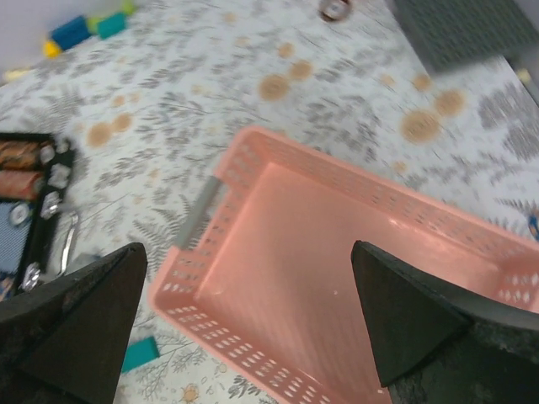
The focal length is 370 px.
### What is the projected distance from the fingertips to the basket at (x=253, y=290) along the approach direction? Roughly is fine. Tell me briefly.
The basket at (x=253, y=290) is 11 cm ahead.

